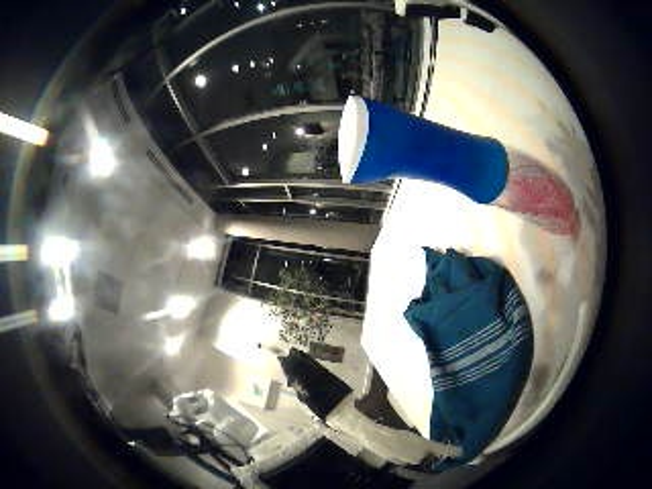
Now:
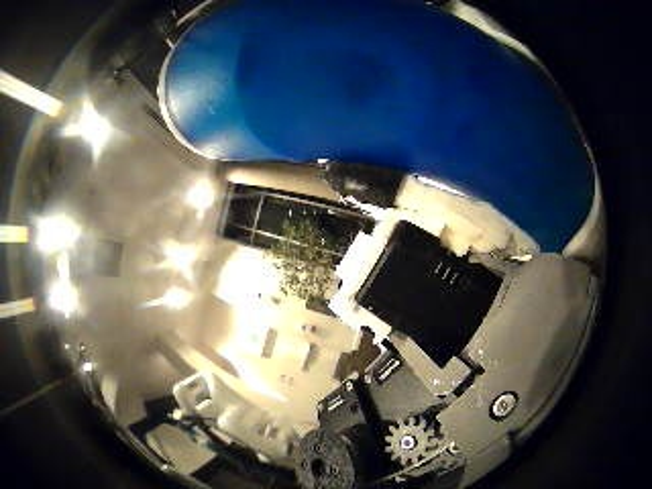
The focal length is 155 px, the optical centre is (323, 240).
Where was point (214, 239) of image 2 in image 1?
[213, 289]
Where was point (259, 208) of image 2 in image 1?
[256, 260]
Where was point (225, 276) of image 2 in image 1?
[224, 327]
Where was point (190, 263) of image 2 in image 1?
[190, 310]
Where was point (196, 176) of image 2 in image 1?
[196, 226]
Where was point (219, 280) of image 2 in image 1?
[218, 331]
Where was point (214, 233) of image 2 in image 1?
[213, 283]
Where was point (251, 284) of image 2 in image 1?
[251, 331]
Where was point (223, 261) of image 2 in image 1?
[222, 313]
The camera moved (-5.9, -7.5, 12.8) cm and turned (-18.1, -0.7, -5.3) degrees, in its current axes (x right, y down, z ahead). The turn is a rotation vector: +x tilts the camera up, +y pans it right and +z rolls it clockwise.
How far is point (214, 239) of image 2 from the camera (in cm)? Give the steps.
In image 1: (213, 289)
Lens distortion: too large to triangulate
Depth ~ 374.2 cm
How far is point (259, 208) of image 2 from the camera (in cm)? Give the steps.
In image 1: (256, 260)
Lens distortion: small
Without the rotation = (256, 260) rotated by (18.1, 0.7, 5.3) degrees = (258, 204)
Shift in y = 204 - 208 = -4 px, too small to triangulate
Depth ~ 394.9 cm
